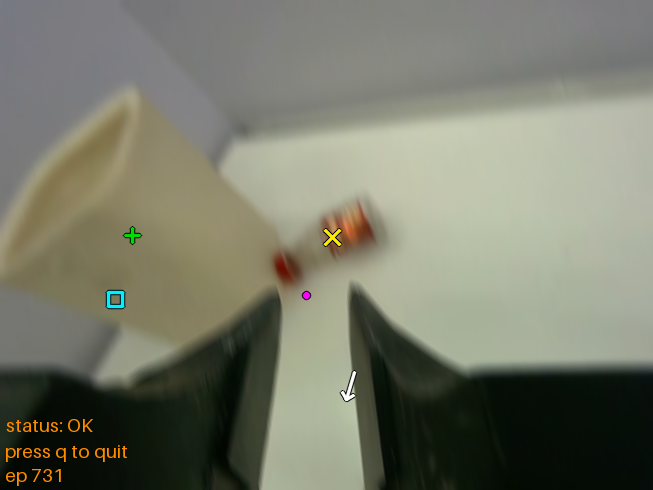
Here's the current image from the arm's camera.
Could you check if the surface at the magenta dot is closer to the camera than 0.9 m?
yes

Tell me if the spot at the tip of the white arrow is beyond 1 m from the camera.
no

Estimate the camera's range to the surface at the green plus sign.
0.366 m

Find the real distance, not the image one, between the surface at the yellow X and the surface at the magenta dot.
0.091 m

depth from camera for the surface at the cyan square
0.425 m

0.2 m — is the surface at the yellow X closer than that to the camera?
no

